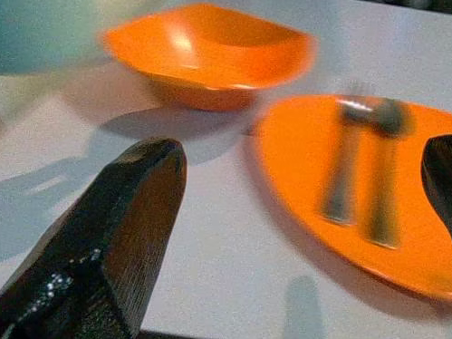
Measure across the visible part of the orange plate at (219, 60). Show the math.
True size: about 17.5 cm
Opposite edges: (111, 29), (289, 80)
Size in pixels = sqrt((289 - 111)^2 + (80 - 29)^2) = 185 px
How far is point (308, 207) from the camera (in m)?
0.248
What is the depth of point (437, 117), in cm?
36.1
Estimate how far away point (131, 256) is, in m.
0.067
